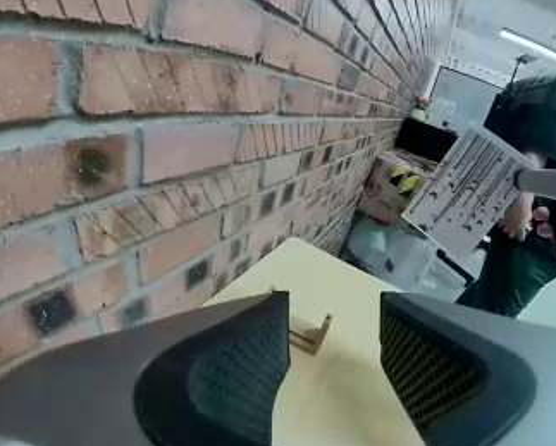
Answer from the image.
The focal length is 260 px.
[request] The surface at <257, 331> closer than the surface at <111, 207>? Return a boolean.
[reply] True
[request] Which of the surface at <283, 350> and the surface at <369, 166> is the camera farther from? Tell me briefly.
[reply] My answer is the surface at <369, 166>.
[request] How far into the scene is the surface at <484, 99>, counting from the camera (centimeters)? Tell me briefly.
[reply] Depth: 193.9 cm.
[request] Please tell me the depth of the surface at <114, 16> as seen from the camera. (Unit: centimeters) Tell me briefly.
[reply] That's 12.3 cm.
[request] How far from the camera would you say the surface at <281, 64> is (centimeters)? Tell me briefly.
[reply] Its depth is about 28.0 cm.
